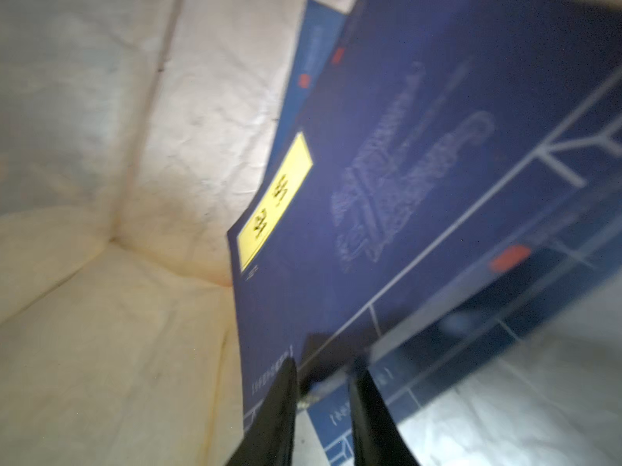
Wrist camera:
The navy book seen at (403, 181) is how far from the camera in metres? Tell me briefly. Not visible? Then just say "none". From the lens, the navy book seen at (403, 181) is about 0.082 m away.
